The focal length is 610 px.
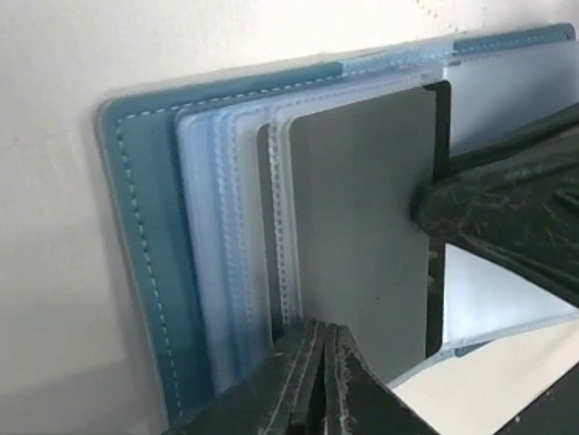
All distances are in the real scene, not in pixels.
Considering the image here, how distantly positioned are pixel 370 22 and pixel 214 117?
0.051m

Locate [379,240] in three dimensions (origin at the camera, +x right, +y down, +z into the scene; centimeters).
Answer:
(2.4, 0.6, 16.1)

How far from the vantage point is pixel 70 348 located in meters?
0.127

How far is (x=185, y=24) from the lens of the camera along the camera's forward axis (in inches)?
4.92

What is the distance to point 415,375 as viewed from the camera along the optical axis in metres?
0.203

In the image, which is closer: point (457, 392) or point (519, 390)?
point (457, 392)

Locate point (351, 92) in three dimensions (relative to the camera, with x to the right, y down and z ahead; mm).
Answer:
(15, -29, 146)

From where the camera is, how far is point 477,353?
225 mm

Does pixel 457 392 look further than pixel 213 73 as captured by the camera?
Yes

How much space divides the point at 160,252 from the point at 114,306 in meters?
0.015

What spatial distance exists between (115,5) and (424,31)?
8.4cm

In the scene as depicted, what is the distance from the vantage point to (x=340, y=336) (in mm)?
126

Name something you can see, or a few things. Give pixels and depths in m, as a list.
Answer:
- dark grey credit card (359, 219): 0.155 m

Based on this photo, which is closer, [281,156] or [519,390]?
[281,156]

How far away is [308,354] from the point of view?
0.374 feet

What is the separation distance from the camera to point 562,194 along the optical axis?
0.150 meters

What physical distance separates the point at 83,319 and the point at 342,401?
63 millimetres

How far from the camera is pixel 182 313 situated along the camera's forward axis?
13.8 centimetres
